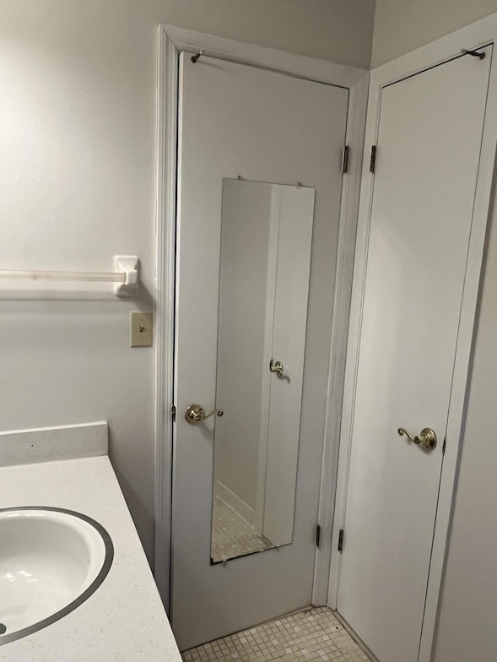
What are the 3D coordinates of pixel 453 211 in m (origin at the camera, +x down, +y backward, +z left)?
(-0.33, -1.42, -0.57)

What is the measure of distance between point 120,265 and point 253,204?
0.47 metres

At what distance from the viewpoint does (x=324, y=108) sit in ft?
5.44

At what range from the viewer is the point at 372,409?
69.0 inches

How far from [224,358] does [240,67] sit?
0.89 metres

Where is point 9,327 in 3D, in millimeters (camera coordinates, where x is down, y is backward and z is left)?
(-10, -1360, 640)

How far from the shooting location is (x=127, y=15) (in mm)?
1375

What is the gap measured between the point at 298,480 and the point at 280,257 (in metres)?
0.82

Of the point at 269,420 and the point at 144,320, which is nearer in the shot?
the point at 144,320

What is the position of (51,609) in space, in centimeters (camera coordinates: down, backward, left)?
(57, -103, 40)

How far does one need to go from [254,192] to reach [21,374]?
879mm

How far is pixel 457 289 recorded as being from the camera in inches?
55.5

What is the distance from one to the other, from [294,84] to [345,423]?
117 cm

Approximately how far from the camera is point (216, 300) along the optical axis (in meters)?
1.60

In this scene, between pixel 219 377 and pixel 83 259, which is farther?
pixel 219 377

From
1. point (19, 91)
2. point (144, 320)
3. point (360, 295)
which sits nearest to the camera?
point (19, 91)

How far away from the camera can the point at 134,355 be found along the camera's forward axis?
5.04 feet

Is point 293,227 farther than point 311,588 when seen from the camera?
No

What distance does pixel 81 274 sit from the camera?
1.38m

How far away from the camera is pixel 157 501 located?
1651 millimetres

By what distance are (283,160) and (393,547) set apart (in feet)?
4.34

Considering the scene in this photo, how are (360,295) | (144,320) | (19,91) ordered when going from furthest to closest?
(360,295) → (144,320) → (19,91)

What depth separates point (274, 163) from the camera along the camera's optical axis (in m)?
1.62
